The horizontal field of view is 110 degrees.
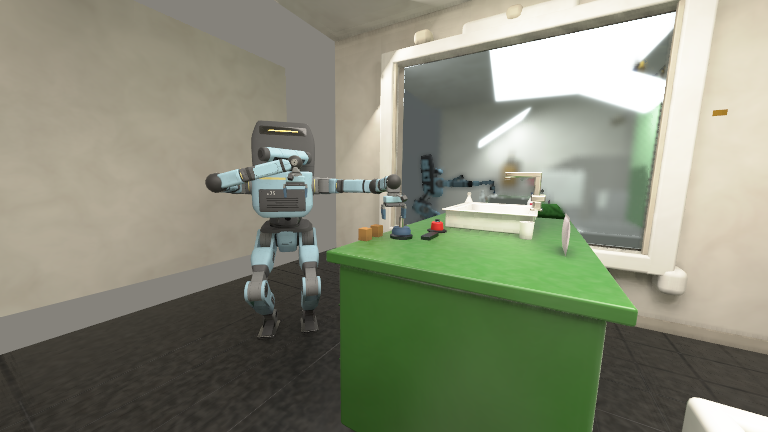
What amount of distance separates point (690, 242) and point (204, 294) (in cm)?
421.5

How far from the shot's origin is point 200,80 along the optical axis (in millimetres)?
3372

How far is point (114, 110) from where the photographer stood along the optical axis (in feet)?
8.937

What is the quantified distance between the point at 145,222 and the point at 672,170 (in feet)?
15.922

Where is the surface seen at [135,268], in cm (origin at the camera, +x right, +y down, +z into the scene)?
(-271.6, 57.4, 296.8)

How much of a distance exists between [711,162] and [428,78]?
2332 mm

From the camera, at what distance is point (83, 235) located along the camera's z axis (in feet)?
8.553

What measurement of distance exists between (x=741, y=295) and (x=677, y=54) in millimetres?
1777

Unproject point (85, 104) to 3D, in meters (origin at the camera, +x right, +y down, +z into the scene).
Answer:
(-2.803, -1.047, 2.550)

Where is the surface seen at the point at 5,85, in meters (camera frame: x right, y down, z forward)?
(-3.021, -1.042, 2.167)

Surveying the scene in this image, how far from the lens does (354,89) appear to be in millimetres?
3385

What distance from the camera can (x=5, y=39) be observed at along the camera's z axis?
2151 mm

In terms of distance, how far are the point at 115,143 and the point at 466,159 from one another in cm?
355.0

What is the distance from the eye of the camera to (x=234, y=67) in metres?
3.720

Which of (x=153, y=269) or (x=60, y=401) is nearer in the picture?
(x=60, y=401)

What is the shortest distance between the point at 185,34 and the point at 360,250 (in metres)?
3.789

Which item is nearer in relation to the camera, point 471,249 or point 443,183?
point 471,249

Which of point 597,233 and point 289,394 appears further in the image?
point 597,233

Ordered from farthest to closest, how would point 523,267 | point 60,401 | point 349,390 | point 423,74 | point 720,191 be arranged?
point 423,74 > point 720,191 > point 60,401 > point 349,390 > point 523,267

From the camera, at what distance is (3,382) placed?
1.537 metres

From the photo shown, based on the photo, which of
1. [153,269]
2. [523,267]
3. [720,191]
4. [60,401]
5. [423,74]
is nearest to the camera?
[523,267]

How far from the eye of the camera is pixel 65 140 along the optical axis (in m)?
2.461

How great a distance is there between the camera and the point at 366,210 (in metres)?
3.490
